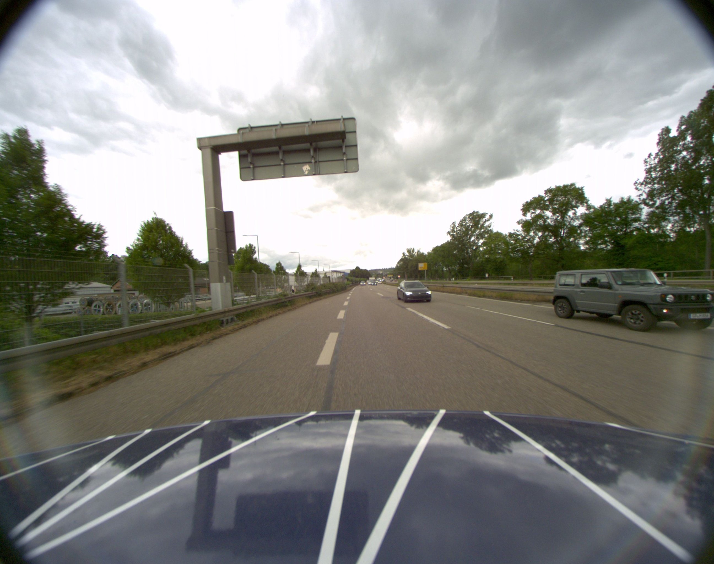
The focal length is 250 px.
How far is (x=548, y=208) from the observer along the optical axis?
4414 cm

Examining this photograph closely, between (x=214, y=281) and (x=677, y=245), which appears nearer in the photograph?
(x=214, y=281)

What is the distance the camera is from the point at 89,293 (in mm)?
5358

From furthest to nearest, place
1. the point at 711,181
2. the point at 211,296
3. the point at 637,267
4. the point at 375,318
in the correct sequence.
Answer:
the point at 637,267, the point at 711,181, the point at 375,318, the point at 211,296

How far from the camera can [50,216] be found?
717 cm

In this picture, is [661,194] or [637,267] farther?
[637,267]

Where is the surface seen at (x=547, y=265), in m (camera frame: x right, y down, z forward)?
(36.11, -3.59, 47.90)

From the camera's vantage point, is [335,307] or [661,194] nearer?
[335,307]

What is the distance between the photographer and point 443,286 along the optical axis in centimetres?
2833

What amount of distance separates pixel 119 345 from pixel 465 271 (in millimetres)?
79028

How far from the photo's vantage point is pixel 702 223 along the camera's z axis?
2719 centimetres

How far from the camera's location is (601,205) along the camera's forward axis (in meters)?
30.6

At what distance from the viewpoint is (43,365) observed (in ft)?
12.5

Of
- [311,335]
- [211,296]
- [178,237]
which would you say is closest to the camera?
[311,335]

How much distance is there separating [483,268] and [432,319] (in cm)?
7289

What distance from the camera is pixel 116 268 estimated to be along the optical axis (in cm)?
599

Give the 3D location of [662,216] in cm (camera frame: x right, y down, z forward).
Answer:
(3329, -753, 2747)

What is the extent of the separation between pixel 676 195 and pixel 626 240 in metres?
5.41

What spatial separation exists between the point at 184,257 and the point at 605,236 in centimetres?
4275

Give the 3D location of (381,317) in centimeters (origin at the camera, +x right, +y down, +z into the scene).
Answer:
(96, 135, 1030)

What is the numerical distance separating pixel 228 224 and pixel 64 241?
4.22m

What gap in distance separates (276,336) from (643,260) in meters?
40.7

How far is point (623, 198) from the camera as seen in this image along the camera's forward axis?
30238mm
